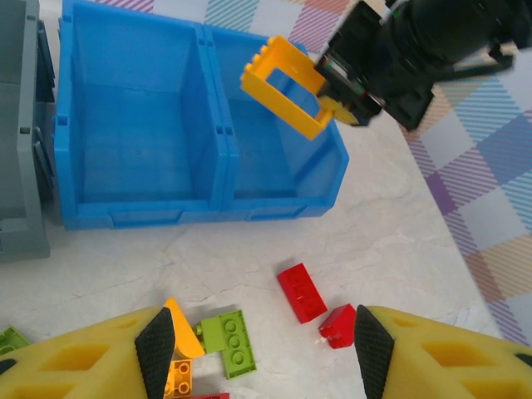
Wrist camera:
If the photo were rotated 180 degrees, which side of the green brick at 15,341 would the red lego at 303,297 be on, right or left?
A: right
B: left
B: left
In a 1x2 grid whose cells are indexed by decreasing x, which cell contains the grey container at 27,71, column 1 or column 0?
A: column 1
B: column 0
A: column 1
